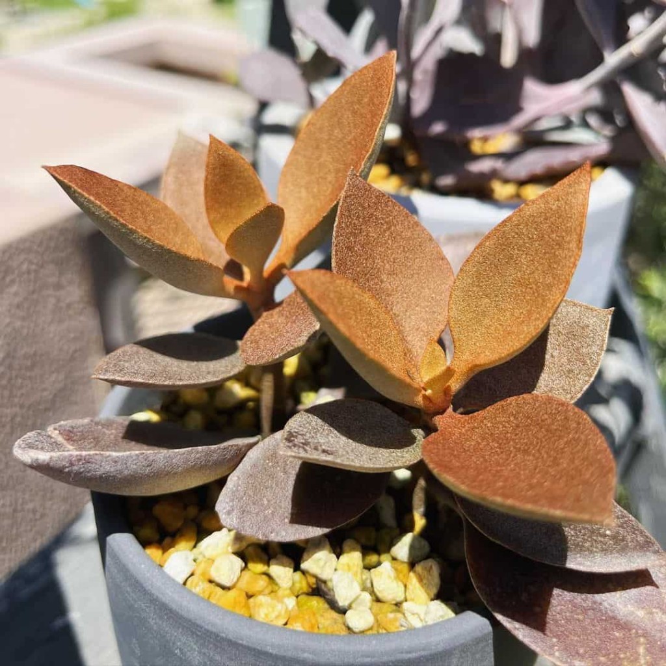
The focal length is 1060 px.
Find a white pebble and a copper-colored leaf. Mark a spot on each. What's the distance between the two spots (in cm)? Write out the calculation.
White pebble: at (319, 559), depth ≈ 23.9 cm
Copper-colored leaf: at (130, 455), depth ≈ 21.1 cm
Difference across the image ≈ 4.6 cm
Depth difference = 23.9 - 21.1 = 2.8 cm
Distance = sqrt(difference across the image^2 + depth difference^2) = sqrt(4.6^2 + 2.8^2) = 5.4 cm
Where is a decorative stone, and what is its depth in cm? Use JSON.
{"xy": [423, 581], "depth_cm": 23.8}
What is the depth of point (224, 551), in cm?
24.6
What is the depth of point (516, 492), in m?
0.185
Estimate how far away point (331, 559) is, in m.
0.240
